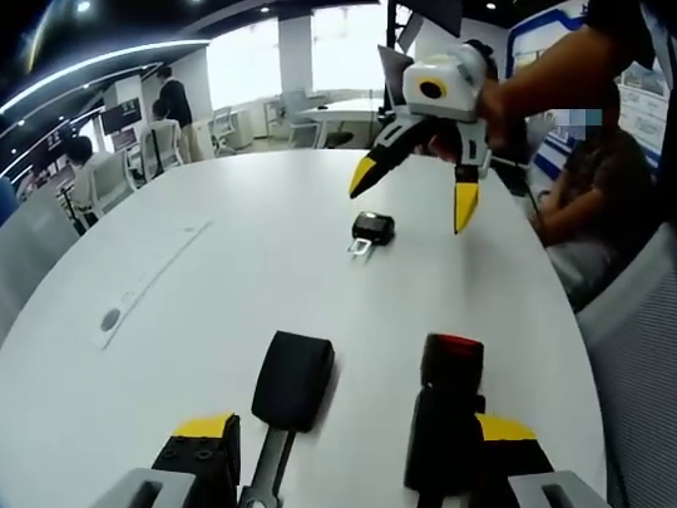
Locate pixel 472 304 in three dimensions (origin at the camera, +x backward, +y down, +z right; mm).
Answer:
(-253, 50, 142)

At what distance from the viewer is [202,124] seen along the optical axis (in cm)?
328.7

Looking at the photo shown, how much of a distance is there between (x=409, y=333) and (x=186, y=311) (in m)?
0.25

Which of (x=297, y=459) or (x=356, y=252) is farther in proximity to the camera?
(x=356, y=252)

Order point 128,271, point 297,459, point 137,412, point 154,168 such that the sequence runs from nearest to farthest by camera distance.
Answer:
point 297,459
point 137,412
point 128,271
point 154,168

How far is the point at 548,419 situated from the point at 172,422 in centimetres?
33.0

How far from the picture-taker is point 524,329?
219 mm

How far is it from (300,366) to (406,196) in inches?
14.69

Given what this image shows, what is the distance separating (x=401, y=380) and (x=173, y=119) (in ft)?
10.40

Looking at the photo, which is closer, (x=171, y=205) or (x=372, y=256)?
(x=372, y=256)

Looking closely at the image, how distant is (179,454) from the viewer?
57 millimetres

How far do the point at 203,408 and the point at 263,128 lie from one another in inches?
205.09

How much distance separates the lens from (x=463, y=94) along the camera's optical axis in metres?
0.20

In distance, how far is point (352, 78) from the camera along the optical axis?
12.361ft

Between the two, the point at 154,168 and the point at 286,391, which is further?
the point at 154,168

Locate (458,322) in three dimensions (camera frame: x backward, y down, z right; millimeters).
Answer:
(-235, 65, 117)

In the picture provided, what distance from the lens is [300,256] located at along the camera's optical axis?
1.096ft

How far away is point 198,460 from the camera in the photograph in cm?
5.6

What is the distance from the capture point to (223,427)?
3.07 inches

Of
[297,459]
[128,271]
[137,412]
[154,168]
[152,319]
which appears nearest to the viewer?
[297,459]

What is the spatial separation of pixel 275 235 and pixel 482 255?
29.0 centimetres

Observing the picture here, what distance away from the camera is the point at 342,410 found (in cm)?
17.6

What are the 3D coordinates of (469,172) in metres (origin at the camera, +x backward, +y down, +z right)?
(-0.225, -0.082, 0.123)
